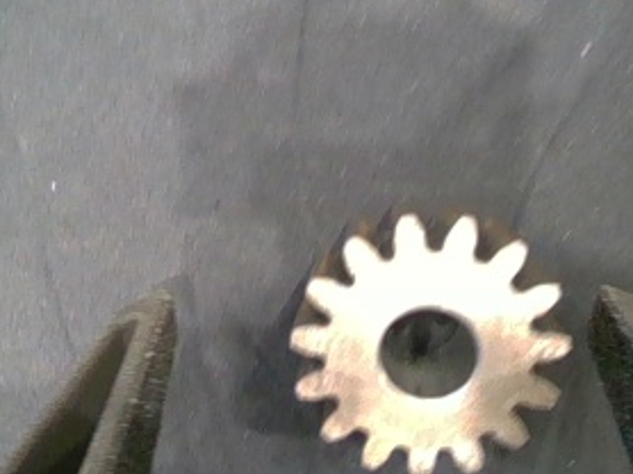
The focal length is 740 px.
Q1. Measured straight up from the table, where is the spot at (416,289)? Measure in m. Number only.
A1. 0.018

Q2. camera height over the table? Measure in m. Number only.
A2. 0.132

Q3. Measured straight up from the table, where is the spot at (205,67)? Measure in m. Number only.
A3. 0.000

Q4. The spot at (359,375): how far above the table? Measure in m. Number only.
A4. 0.019

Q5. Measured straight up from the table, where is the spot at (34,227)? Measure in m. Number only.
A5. 0.000

